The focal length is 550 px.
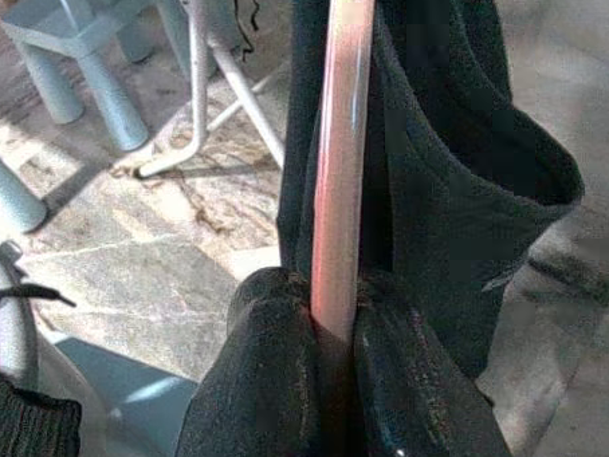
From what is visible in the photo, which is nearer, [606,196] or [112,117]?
[606,196]

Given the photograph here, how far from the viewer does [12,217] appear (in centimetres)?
110.4

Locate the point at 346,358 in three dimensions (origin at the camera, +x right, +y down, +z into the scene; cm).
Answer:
(0.6, 1.8, 7.3)

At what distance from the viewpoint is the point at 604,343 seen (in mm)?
828

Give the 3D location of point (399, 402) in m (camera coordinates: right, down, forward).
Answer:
(0.011, 0.020, 0.060)

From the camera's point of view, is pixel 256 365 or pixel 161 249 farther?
pixel 161 249

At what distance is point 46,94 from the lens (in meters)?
1.300

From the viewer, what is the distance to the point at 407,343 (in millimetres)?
67

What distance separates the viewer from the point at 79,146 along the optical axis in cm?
128.4

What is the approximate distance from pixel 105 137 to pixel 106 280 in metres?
0.421

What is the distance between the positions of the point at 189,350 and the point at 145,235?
0.288 m

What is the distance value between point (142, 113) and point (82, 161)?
0.614 feet

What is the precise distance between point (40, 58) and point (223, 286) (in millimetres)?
728

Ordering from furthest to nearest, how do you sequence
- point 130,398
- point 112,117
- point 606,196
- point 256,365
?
point 112,117 → point 606,196 → point 130,398 → point 256,365

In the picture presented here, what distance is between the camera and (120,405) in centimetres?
57.2

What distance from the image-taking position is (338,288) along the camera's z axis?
75mm

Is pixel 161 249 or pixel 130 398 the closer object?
pixel 130 398

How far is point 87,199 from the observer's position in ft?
3.842

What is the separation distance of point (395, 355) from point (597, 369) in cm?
87.4

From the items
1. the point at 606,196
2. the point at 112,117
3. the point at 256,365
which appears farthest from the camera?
the point at 112,117

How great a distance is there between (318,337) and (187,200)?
1.071 m

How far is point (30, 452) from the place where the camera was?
0.211 meters

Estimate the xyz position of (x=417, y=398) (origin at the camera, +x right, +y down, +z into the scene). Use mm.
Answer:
(13, 19, 60)
